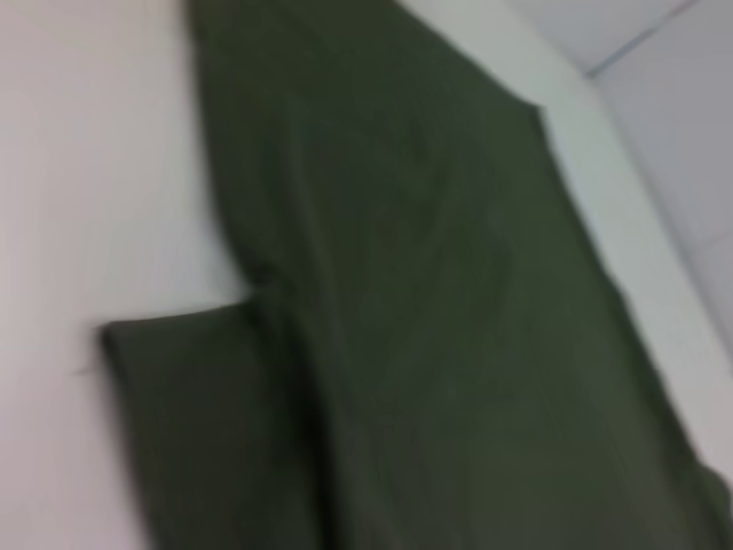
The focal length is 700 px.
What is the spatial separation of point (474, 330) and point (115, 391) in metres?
0.269

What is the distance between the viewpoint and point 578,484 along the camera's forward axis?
1.484 ft

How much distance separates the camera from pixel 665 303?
2.826 feet

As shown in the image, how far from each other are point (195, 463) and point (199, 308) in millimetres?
69

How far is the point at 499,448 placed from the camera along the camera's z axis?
40.7cm

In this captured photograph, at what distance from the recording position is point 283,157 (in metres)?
0.400

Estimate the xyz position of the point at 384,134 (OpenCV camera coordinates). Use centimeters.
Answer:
(1.9, -10.6, 51.5)

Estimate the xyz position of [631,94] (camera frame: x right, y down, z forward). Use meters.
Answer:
(0.447, -0.302, 1.153)

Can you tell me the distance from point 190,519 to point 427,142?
0.394m

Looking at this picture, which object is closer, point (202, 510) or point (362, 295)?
point (202, 510)

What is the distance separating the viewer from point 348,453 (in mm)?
307

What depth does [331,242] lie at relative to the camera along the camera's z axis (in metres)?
0.392

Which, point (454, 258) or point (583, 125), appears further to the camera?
point (583, 125)

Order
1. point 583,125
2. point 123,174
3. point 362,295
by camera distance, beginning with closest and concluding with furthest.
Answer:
1. point 123,174
2. point 362,295
3. point 583,125

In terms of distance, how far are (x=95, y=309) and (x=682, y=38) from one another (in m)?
1.122

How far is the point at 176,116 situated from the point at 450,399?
0.213 meters

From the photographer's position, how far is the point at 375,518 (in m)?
0.300

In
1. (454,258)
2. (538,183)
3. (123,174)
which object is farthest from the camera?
(538,183)

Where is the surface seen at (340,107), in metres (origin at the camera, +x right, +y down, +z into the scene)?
(-0.012, -0.119, 0.485)

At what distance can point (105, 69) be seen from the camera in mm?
333

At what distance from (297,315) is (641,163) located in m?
0.938

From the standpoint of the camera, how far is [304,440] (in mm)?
299

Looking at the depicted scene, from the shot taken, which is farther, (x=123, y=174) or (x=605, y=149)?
(x=605, y=149)
